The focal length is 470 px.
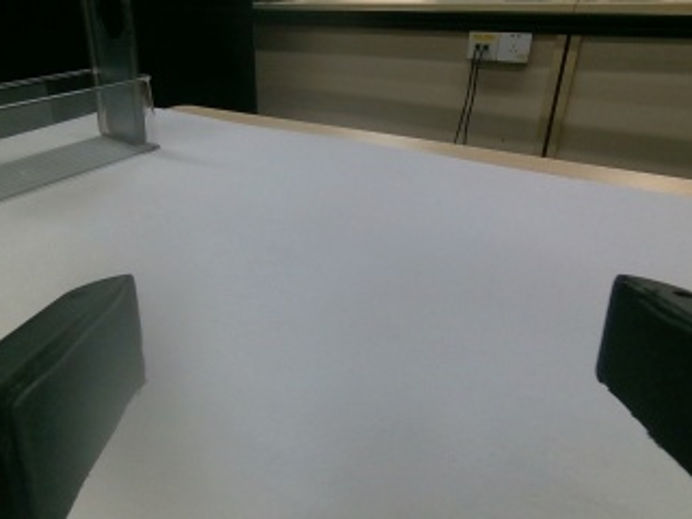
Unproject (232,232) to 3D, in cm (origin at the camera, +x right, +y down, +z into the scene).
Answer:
(-8.1, -1.9, 33.1)

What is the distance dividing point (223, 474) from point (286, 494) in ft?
0.082

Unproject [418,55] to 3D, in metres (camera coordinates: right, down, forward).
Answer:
(0.226, -0.642, 1.483)

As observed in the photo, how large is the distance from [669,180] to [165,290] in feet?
1.494

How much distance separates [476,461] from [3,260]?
312 mm

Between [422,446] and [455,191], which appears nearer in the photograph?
[422,446]

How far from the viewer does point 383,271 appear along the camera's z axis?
28.6cm

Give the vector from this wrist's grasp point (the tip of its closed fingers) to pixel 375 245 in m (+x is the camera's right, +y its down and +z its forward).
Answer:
(0.015, -0.018, 0.201)

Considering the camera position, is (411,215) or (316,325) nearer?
(316,325)

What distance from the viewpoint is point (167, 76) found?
1183 mm

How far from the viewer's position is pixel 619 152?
1.374 meters

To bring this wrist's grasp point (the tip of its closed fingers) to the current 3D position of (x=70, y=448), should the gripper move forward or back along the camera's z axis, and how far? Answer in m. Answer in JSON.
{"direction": "back", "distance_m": 0.049}

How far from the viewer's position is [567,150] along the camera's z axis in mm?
1437

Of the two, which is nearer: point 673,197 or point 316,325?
point 316,325

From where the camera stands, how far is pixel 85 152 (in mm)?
420

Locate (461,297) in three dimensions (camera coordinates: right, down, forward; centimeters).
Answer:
(6.4, 2.1, 26.3)

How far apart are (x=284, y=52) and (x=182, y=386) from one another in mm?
1700

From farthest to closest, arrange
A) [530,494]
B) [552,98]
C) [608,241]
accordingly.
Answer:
1. [552,98]
2. [608,241]
3. [530,494]

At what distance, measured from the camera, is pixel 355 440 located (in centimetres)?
18.3

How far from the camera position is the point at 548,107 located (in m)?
1.392

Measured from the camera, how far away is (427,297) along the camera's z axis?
0.263 meters

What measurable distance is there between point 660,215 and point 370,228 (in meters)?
0.210

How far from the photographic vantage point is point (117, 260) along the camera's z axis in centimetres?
29.9

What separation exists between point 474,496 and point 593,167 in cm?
41.6

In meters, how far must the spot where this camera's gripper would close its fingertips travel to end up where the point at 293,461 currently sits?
0.094

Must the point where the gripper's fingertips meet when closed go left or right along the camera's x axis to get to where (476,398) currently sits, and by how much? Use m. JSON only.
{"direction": "right", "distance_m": 0.051}

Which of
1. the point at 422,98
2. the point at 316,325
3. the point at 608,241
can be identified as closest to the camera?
the point at 316,325
